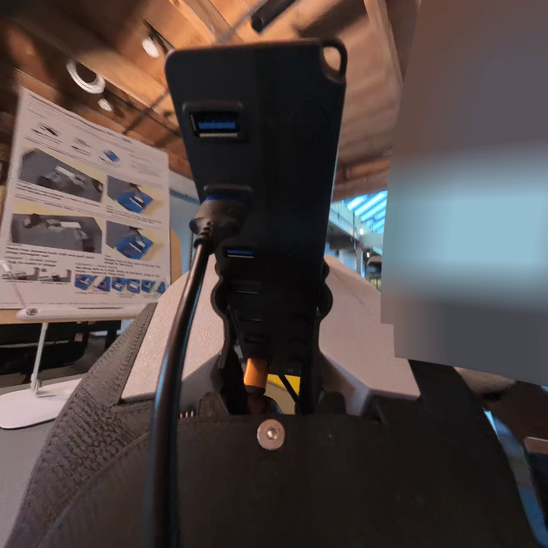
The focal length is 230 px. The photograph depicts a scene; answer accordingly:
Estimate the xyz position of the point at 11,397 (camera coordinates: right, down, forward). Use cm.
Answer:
(-46.2, 21.8, 41.1)

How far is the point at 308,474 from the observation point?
0.144ft

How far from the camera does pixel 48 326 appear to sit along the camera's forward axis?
1.35 m

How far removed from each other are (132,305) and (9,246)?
0.681 feet

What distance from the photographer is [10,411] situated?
368 millimetres

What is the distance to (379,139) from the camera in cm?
379.9

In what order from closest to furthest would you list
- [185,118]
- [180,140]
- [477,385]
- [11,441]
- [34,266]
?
[185,118], [477,385], [11,441], [34,266], [180,140]

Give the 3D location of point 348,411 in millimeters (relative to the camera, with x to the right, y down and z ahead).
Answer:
(21, 40, 68)

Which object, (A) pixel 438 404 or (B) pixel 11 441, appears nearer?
(A) pixel 438 404

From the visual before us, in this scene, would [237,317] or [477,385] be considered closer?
[237,317]

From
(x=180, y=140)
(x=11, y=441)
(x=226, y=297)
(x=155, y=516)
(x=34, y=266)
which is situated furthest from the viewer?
(x=180, y=140)

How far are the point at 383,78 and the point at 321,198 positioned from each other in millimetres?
3743

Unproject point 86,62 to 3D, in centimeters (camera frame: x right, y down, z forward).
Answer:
(-188.9, -213.1, 235.1)

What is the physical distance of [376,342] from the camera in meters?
0.07

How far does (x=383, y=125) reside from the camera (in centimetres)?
347.6

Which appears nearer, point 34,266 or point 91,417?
point 91,417

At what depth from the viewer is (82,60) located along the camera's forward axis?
2.33m

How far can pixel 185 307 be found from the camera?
6.3cm

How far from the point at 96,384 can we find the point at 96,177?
61.3 cm

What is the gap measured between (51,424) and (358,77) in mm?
3723

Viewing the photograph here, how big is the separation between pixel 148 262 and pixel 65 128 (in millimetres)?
319

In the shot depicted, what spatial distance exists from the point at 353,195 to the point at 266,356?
16.379 ft

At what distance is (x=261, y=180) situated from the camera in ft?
0.24
